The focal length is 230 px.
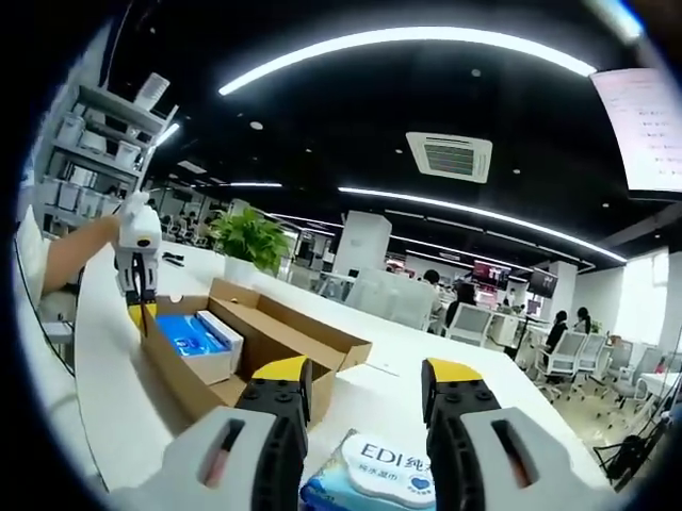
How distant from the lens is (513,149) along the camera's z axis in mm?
1812

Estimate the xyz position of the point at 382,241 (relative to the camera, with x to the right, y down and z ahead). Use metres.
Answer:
(0.520, -0.440, 5.123)

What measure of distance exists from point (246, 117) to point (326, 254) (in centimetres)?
360.4

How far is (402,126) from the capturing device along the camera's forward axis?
220.4 cm

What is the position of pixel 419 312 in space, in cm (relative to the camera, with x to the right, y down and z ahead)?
(31.9, 27.7, 114.6)

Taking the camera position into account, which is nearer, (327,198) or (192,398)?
(192,398)

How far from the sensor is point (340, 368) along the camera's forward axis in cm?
25.8

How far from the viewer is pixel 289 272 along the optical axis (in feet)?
17.63

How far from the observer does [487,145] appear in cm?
181.4

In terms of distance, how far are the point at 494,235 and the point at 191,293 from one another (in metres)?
5.08

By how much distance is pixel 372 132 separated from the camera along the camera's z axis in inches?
97.58

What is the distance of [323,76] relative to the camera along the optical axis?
170.8 centimetres

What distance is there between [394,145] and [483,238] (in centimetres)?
299.4

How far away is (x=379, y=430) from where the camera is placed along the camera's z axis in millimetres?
261

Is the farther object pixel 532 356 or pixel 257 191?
pixel 257 191

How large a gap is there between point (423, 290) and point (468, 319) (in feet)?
4.36

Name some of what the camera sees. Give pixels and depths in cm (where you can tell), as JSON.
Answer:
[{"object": "potted plant", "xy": [250, 241], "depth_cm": 79.0}, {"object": "box", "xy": [272, 335]}, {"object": "blue pack", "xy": [192, 335], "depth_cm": 24.8}]

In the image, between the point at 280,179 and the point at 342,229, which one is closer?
the point at 280,179
